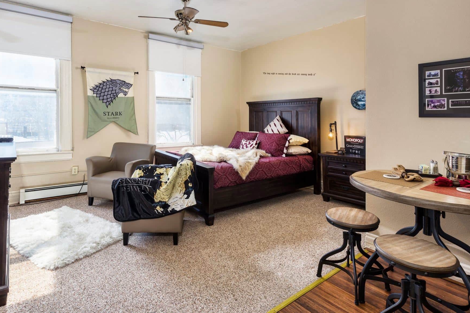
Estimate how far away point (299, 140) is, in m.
4.414
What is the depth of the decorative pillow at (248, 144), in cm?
461.3
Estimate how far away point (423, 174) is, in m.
2.016
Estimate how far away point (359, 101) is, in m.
4.004
